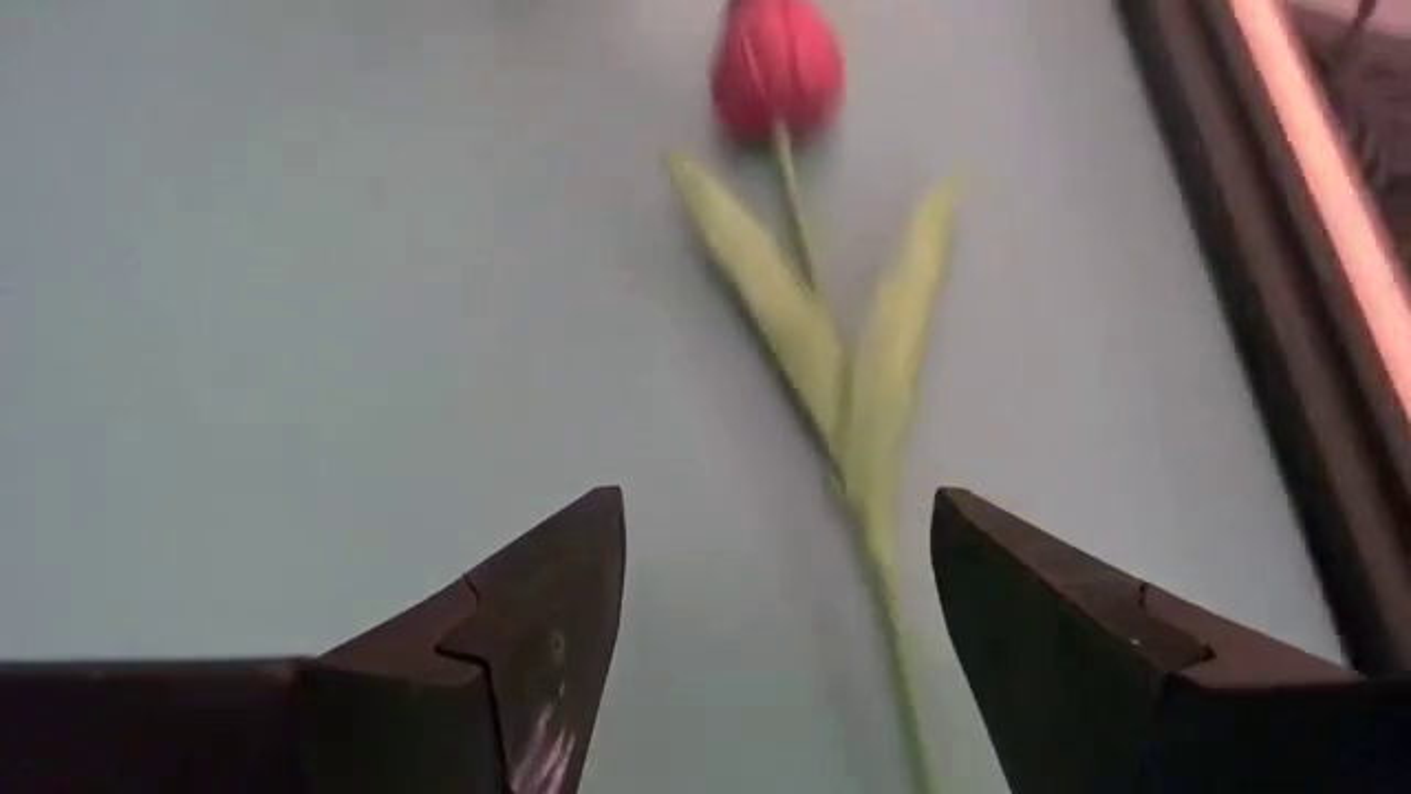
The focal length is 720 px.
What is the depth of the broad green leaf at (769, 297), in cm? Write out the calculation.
Physical span ≈ 1.6 cm
Endpoints: (748, 310), (801, 279)
Apparent span = sqrt((801 - 748)^2 + (310 - 279)^2) = 61 px
Depth = focal length * physical span / apparent span = 720 * 1.6 / 61 = 18.9 cm
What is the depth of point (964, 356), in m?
0.18
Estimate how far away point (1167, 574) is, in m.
0.16
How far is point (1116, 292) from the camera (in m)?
0.18
